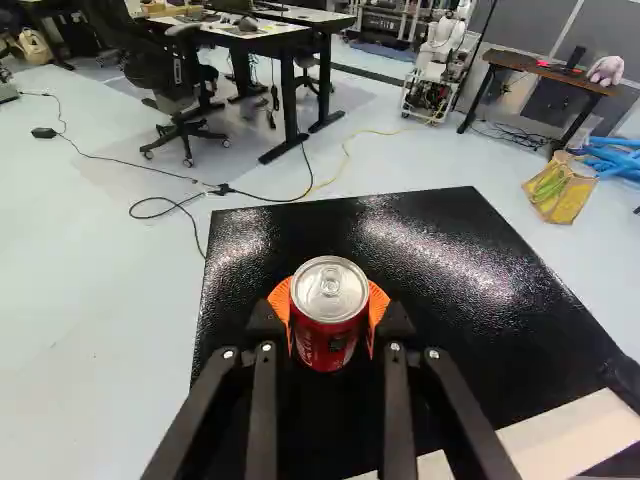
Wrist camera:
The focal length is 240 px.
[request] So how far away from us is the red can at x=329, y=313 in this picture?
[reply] about 160 millimetres
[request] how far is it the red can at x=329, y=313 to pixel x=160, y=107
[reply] about 2283 millimetres
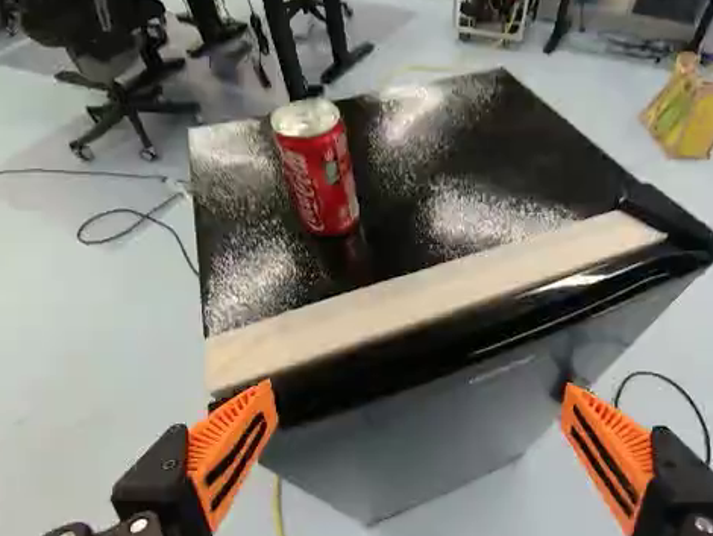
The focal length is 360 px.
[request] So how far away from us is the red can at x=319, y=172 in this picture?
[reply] about 326 millimetres
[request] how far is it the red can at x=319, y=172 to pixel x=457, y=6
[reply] about 3242 millimetres
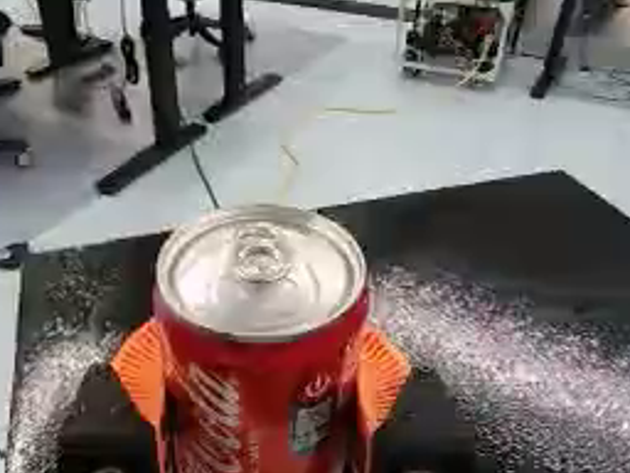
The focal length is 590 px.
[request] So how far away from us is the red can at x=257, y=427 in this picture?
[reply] about 153 millimetres
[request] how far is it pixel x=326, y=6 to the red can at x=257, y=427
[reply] about 4181 millimetres
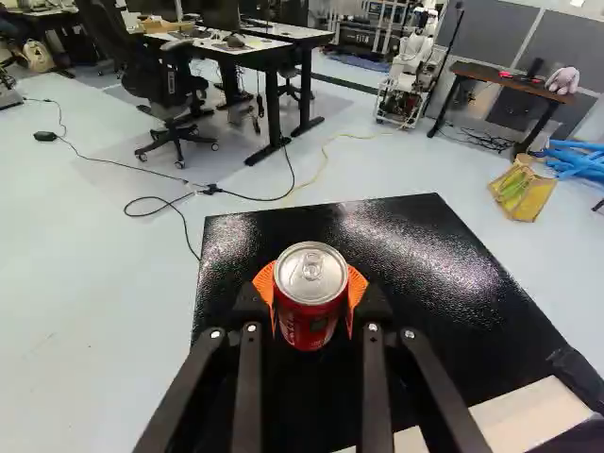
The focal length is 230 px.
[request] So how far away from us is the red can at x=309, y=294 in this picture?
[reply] about 163 millimetres
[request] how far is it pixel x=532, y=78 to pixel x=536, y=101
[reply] about 239 millimetres
